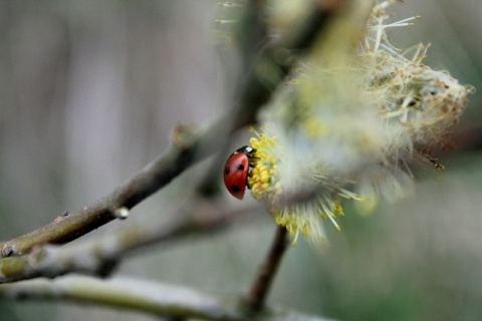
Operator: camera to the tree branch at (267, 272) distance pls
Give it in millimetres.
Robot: 168 millimetres
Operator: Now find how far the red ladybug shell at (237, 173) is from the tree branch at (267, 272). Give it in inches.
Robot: 1.6 inches
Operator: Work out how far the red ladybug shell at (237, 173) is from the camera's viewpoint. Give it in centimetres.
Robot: 13.2 centimetres
